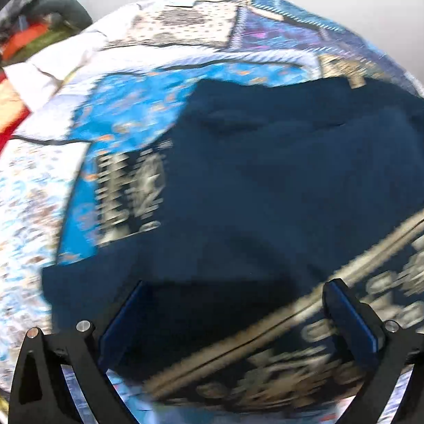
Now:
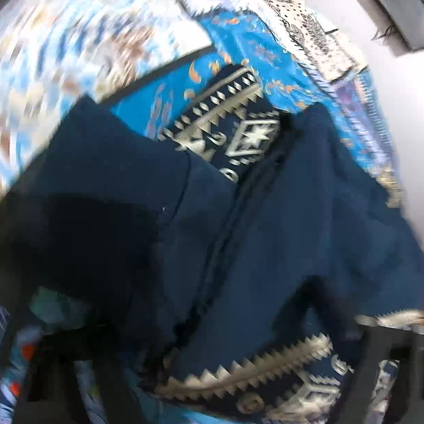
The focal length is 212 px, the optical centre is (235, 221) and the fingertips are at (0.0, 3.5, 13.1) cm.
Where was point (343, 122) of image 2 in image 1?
[237, 71]
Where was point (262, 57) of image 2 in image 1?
[128, 106]
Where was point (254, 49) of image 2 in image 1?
[117, 108]
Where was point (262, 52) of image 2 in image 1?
[125, 103]
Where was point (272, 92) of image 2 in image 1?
[154, 120]
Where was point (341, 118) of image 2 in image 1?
[234, 69]
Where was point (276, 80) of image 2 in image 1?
[154, 105]
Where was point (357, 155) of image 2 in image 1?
[280, 78]
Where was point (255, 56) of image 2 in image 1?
[123, 112]
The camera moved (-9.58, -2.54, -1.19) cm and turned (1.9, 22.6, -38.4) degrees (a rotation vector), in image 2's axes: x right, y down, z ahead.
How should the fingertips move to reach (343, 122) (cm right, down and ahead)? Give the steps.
In image 1: (237, 71)
Lens distortion: noticeable, but triangulation still works here
Corrected for the turn = (237, 71) rotated by (-1.9, -22.6, 38.4) degrees = (248, 89)
Shift in x = 248 - 343 = -95 px
Pixels from centre = 248 - 235 = 13 px
Depth = (focal length × move right - pixels from centre × move ahead) / shift = (212 × (-9.58) - 13 × (-1.19)) / (-95) = (-2030.96 - (-15.47)) / (-95) = -2015.49 / (-95) = 21.2 cm
Right of the camera ≈ 13.0 cm
Down from the camera ≈ -12.0 cm
From the fingertips = (right, down, depth) - fingertips = (13.0, -12.0, 21.2) - (0.0, 3.5, 13.1) = (13.0, -15.5, 8.1) cm
Is that point where the fingertips would close? no
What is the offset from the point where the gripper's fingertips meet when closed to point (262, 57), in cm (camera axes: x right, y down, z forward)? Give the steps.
In image 1: (128, 106)
Lens distortion: too large to triangulate
Depth by eye ≈ 15.6 cm
Right of the camera ≈ 2.5 cm
Down from the camera ≈ -15.6 cm
From the fingertips = (right, down, depth) - fingertips = (2.5, -15.6, 15.6) - (0.0, 3.5, 13.1) = (2.5, -19.1, 2.5) cm
Is that point where the fingertips would close? no
